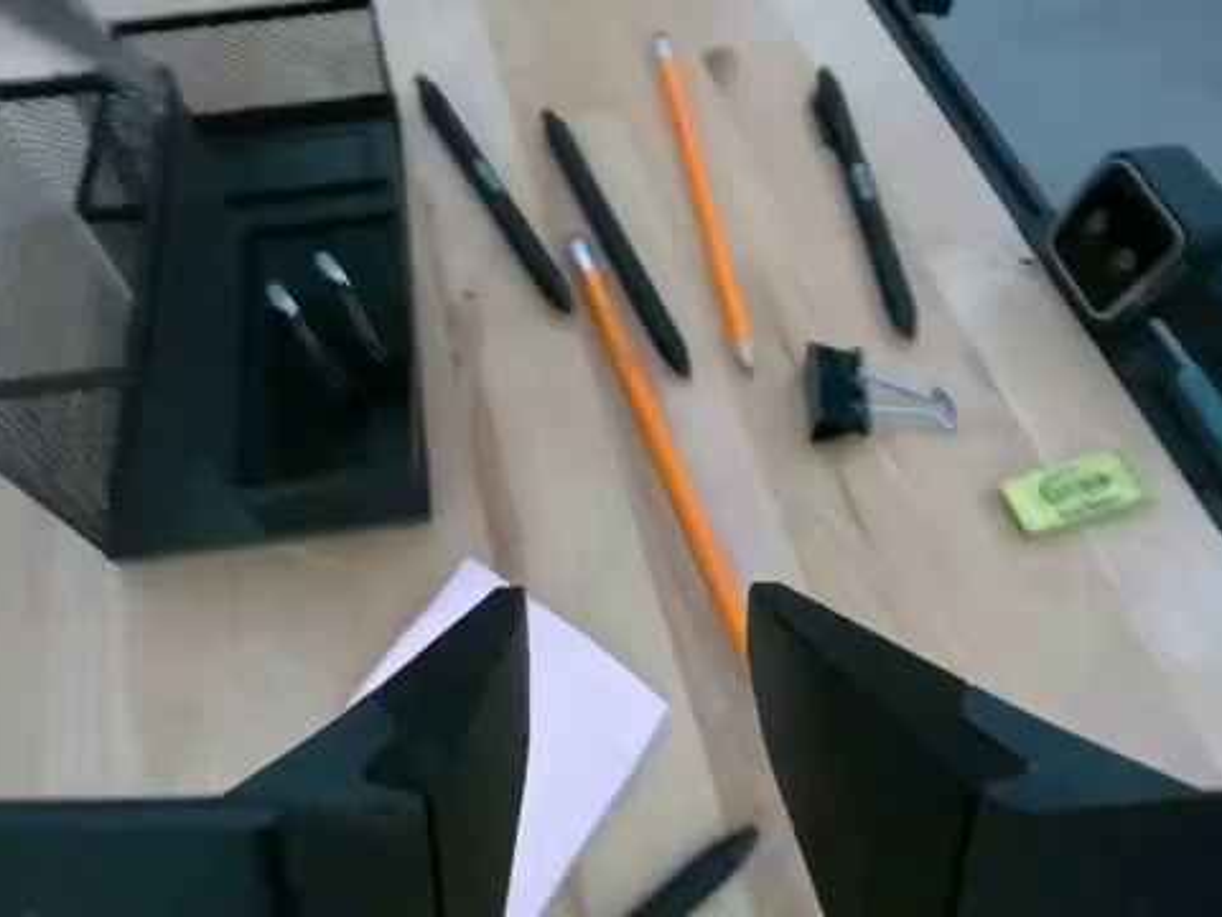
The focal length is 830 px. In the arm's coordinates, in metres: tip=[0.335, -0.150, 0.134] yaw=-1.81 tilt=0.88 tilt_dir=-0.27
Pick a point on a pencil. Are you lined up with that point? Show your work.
Pencil: pixel (632, 378)
Where the gripper would land, going straight down: (582, 786)
Gap right in the image ~ 0.019 m
Gap up in the image ~ 0.132 m
Image right, in the arm's axes = (cos(yaw), sin(yaw)) = (cos(-1.81), sin(-1.81)) = (-0.237, -0.972)
Image up, in the arm's axes = (-sin(yaw), cos(yaw)) = (0.972, -0.237)
Move = gap right * image right + gap up * image up = 0.019 * (-0.237, -0.972) + 0.132 * (0.972, -0.237) = (0.124, -0.050) m
Target = tip + move = (0.335, -0.150) + (0.124, -0.050) = (0.459, -0.200) m
Length of the move = sqrt(0.124**2 + (-0.050)**2) = 0.134 m
Lined up (within 0.02 m)? 0.134 >= 0.02, so no
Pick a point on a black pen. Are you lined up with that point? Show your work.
Black pen: pixel (831, 105)
Where the gripper would land, going straight down: (582, 786)
Gap right in the image ~ 0.110 m
Gap up in the image ~ 0.270 m
Image right, in the arm's axes = (cos(yaw), sin(yaw)) = (cos(-1.81), sin(-1.81)) = (-0.237, -0.972)
Image up, in the arm's axes = (-sin(yaw), cos(yaw)) = (0.972, -0.237)
Move = gap right * image right + gap up * image up = 0.110 * (-0.237, -0.972) + 0.270 * (0.972, -0.237) = (0.236, -0.171) m
Target = tip + move = (0.335, -0.150) + (0.236, -0.171) = (0.571, -0.321) m
Length of the move = sqrt(0.236**2 + (-0.171)**2) = 0.291 m
Lined up (within 0.02 m)? 0.291 >= 0.02, so no
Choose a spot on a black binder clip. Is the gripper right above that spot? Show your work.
Black binder clip: pixel (836, 373)
Where the gripper would land, going straight down: (582, 786)
Gap right in the image ~ 0.088 m
Gap up in the image ~ 0.129 m
Image right, in the arm's axes = (cos(yaw), sin(yaw)) = (cos(-1.81), sin(-1.81)) = (-0.237, -0.972)
Image up, in the arm's axes = (-sin(yaw), cos(yaw)) = (0.972, -0.237)
Move = gap right * image right + gap up * image up = 0.088 * (-0.237, -0.972) + 0.129 * (0.972, -0.237) = (0.105, -0.116) m
Target = tip + move = (0.335, -0.150) + (0.105, -0.116) = (0.440, -0.266) m
Length of the move = sqrt(0.105**2 + (-0.116)**2) = 0.156 m
Lined up (within 0.02 m)? 0.156 >= 0.02, so no
